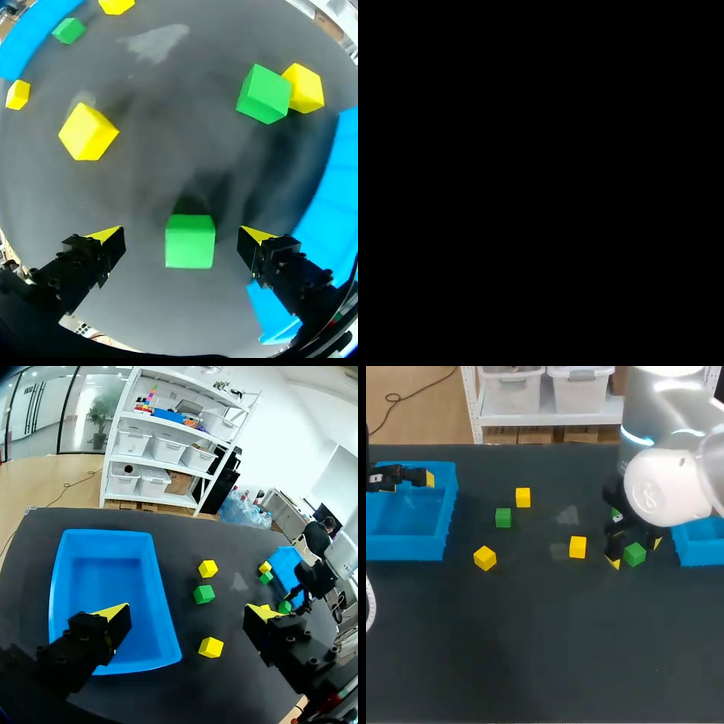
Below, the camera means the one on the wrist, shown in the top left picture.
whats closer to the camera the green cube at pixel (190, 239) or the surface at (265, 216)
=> green cube at pixel (190, 239)
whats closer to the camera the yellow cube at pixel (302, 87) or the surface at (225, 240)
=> yellow cube at pixel (302, 87)
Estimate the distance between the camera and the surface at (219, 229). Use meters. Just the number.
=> 0.116
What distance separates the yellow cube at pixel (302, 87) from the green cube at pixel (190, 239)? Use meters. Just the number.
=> 0.130
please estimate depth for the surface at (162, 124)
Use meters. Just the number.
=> 0.112
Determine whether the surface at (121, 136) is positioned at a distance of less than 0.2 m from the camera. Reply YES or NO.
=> YES
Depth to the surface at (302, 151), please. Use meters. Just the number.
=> 0.102
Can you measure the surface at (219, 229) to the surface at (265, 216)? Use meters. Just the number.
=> 0.039
